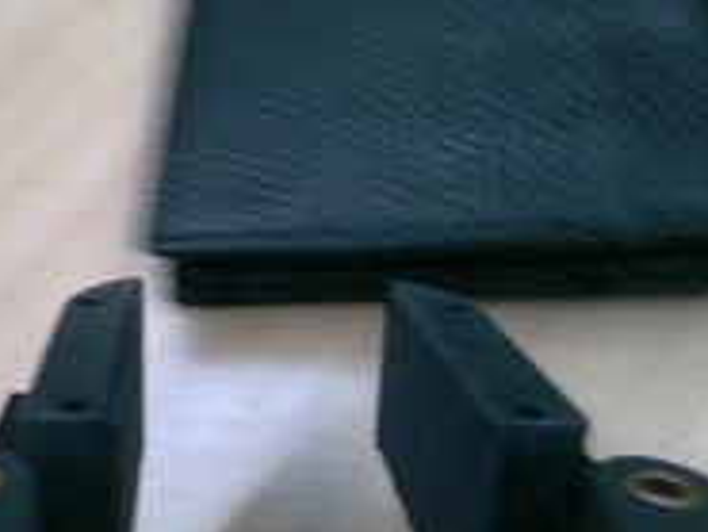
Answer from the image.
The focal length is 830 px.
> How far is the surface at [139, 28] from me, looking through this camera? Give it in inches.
7.0 inches.
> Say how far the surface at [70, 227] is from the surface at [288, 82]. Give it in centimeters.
4.8 centimeters.
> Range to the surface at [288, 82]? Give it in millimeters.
151 millimeters.
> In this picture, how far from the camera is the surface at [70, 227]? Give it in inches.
5.9 inches.
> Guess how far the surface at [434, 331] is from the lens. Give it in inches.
3.5 inches.
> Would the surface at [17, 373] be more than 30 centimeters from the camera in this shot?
No.
